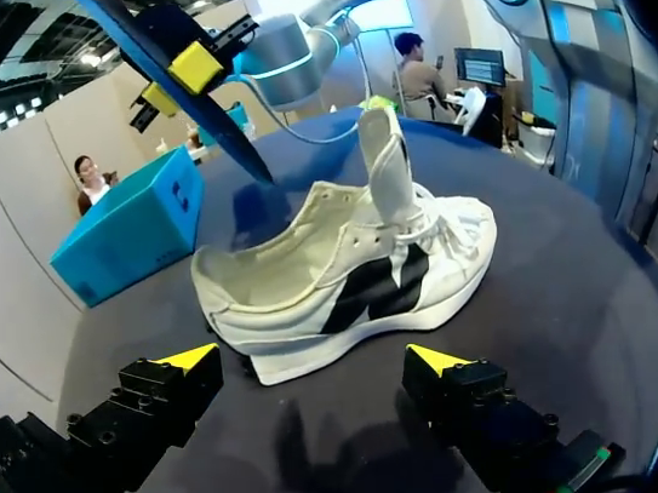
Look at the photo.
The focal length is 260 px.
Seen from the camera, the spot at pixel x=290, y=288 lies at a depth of 20 cm.
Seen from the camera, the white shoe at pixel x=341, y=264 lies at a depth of 16 cm.
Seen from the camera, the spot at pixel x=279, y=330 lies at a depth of 16 cm.
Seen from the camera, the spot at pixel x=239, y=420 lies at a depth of 17 cm.
